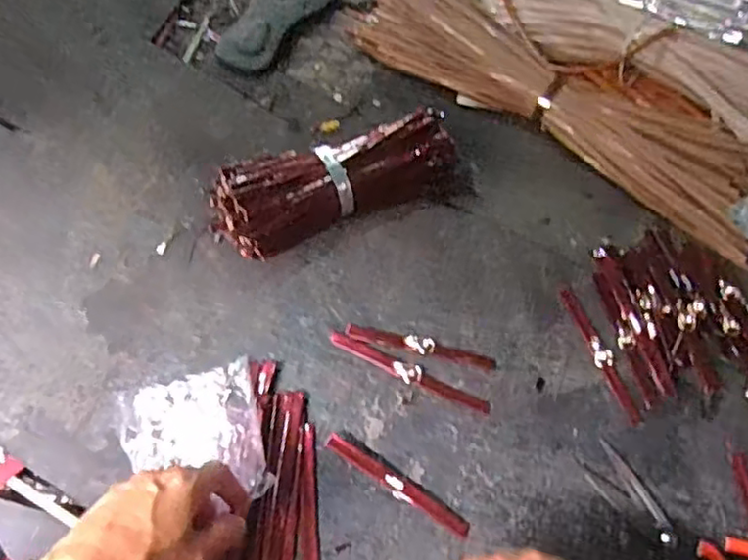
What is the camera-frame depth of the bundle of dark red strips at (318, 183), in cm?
68.4
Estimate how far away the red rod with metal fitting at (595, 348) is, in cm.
62.9
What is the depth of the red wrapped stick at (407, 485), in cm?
56.3
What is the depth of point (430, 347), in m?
0.620
